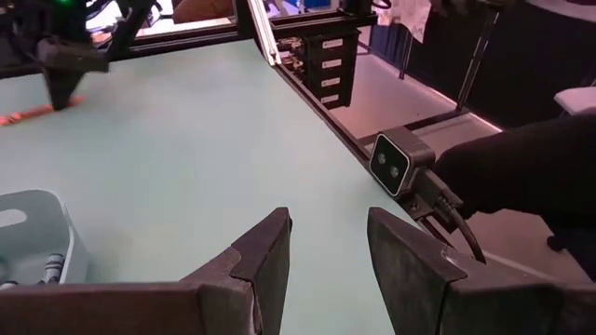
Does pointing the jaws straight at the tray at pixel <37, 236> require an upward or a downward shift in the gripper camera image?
Down, in the image.
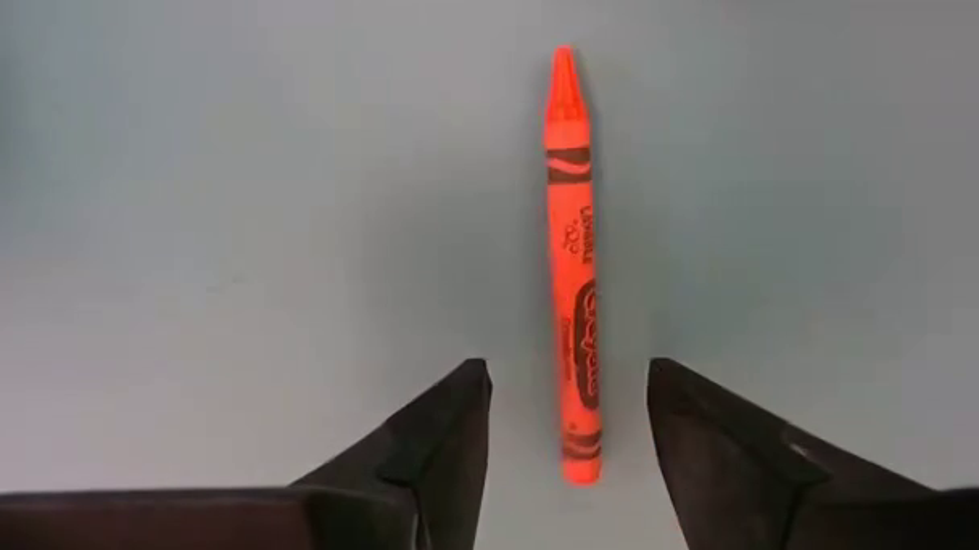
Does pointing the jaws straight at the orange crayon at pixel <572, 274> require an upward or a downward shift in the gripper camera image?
Up, in the image.
